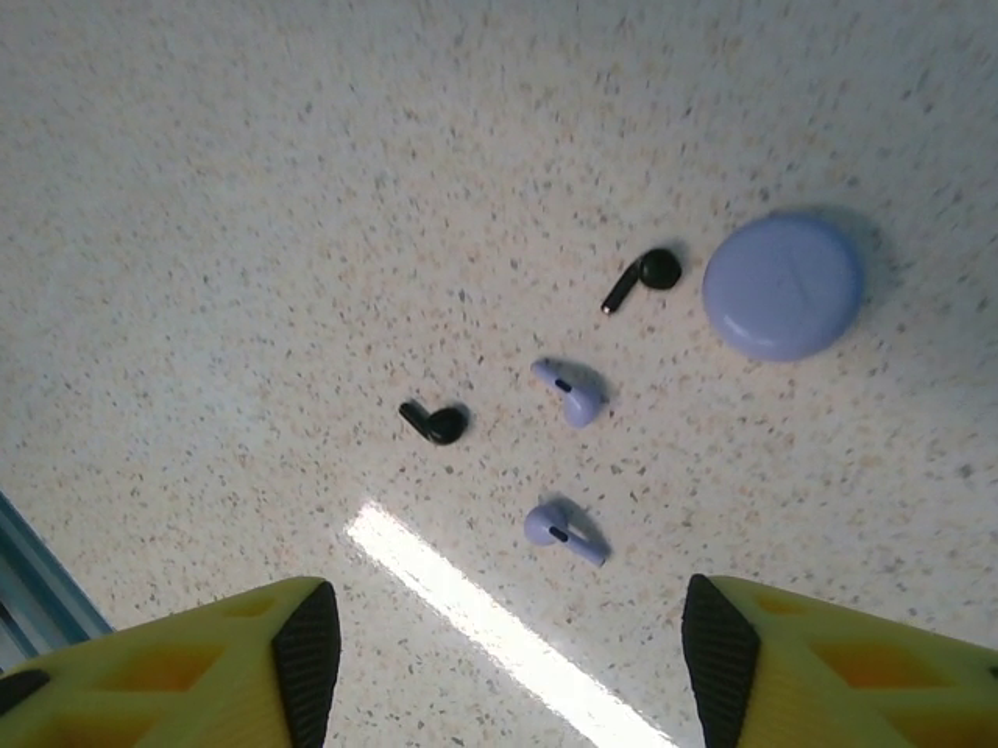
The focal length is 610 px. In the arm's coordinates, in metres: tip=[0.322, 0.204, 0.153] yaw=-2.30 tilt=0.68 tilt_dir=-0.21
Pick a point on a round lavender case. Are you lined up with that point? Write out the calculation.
Round lavender case: at (783, 285)
Spot straight below the gripper: (654, 515)
Gap right in the image ≈ 0.047 m
Gap up in the image ≈ 0.076 m
Image right, in the arm's axes = (cos(yaw), sin(yaw)) = (cos(-2.30), sin(-2.30)) = (-0.666, -0.746)
Image up, in the arm's axes = (-sin(yaw), cos(yaw)) = (0.746, -0.666)
Move = gap right · image right + gap up · image up = 0.047 · (-0.666, -0.746) + 0.076 · (0.746, -0.666) = (0.025, -0.086) m
New position = tip + move = (0.322, 0.204) + (0.025, -0.086) = (0.347, 0.118) m
Length of the move = √(0.025² + (-0.086)²) = 0.090 m
Lined up (within 0.02 m)? 0.090 ≥ 0.02, so no
